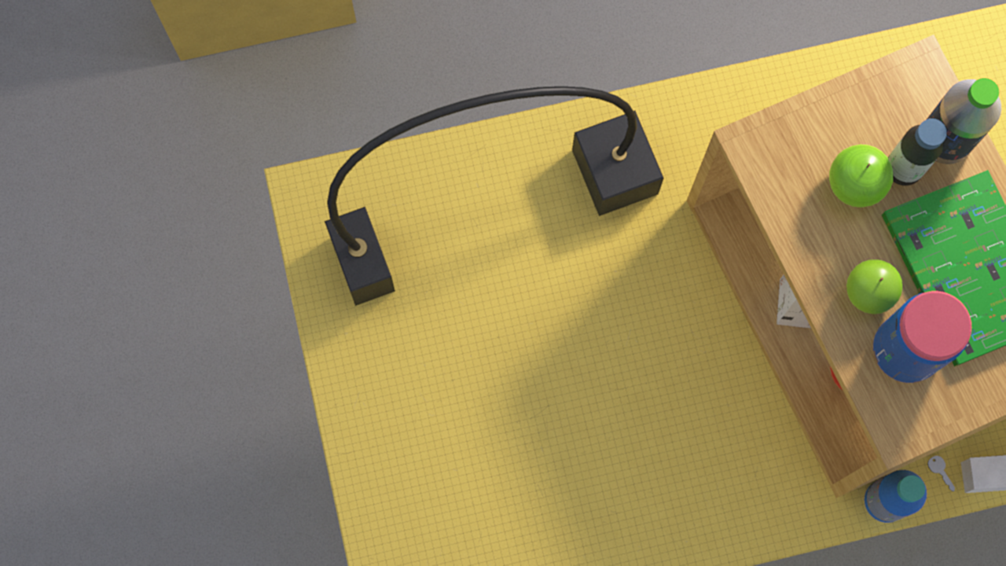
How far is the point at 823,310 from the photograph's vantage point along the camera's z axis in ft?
6.008

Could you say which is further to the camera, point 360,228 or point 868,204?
point 360,228

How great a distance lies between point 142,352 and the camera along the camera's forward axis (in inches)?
110.63

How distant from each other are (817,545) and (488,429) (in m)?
0.435

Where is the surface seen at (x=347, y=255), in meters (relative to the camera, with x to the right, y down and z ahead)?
(-0.193, -0.035, 2.046)

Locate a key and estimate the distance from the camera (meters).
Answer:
(939, 469), 2.064 meters

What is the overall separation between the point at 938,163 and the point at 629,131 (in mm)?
380

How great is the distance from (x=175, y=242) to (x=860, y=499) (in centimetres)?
133.6

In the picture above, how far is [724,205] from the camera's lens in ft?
6.992

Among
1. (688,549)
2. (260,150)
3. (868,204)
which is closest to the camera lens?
(868,204)

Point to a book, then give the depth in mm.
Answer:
(959,253), 1830 mm

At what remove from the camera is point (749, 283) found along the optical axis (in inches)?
82.94

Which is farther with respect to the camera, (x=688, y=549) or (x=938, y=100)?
(x=688, y=549)

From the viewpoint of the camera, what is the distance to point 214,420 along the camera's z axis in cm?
278.3

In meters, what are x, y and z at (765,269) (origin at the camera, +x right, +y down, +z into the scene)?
(0.338, -0.018, 2.111)

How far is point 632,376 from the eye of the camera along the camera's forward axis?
6.868 ft

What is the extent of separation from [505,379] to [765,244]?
37.8 centimetres

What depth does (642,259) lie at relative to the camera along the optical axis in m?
2.131

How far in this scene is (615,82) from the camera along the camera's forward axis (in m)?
2.932
